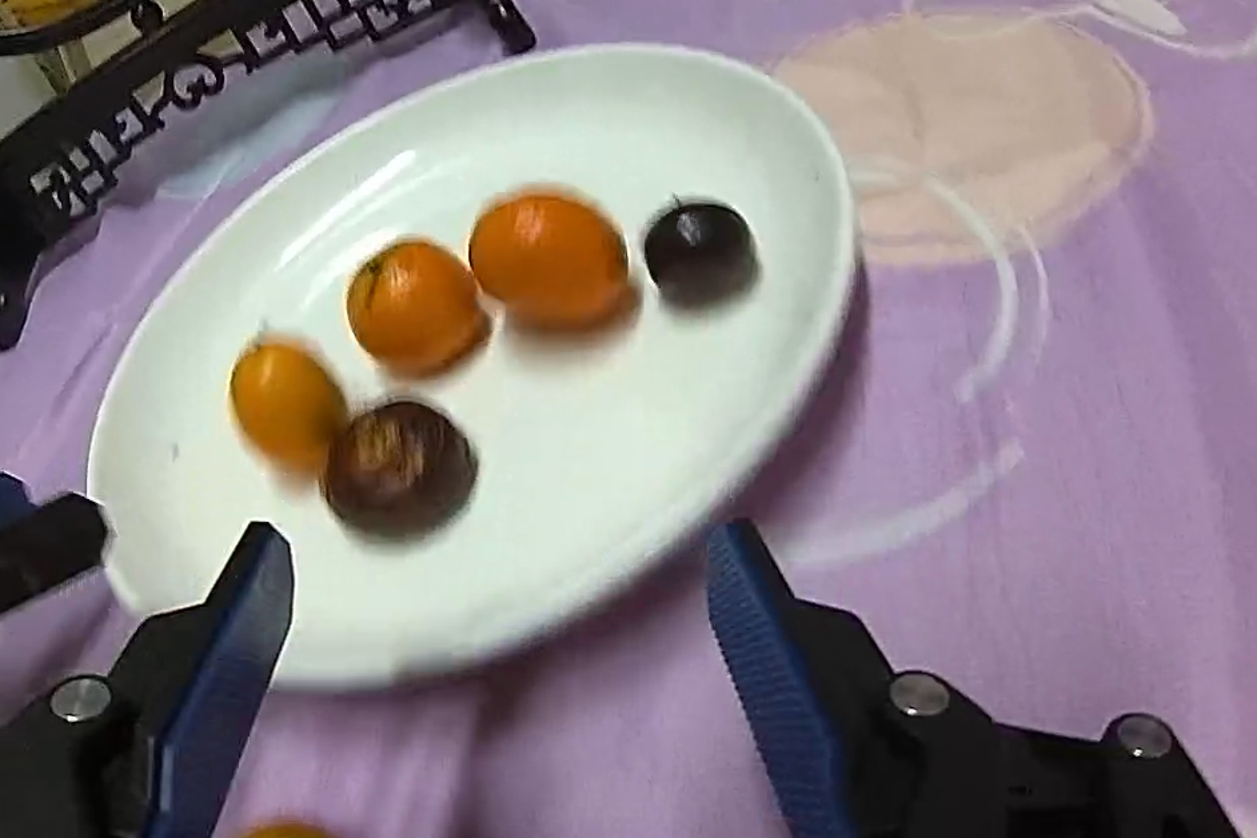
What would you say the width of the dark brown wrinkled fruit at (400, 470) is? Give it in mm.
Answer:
Approx. 39 mm.
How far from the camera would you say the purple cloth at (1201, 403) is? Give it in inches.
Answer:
Approx. 5.5 in.
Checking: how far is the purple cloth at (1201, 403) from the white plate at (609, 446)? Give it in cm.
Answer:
Approx. 15.2 cm.
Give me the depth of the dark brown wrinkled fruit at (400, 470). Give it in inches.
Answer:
Approx. 8.0 in.
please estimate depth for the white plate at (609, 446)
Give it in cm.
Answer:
Approx. 20.7 cm.
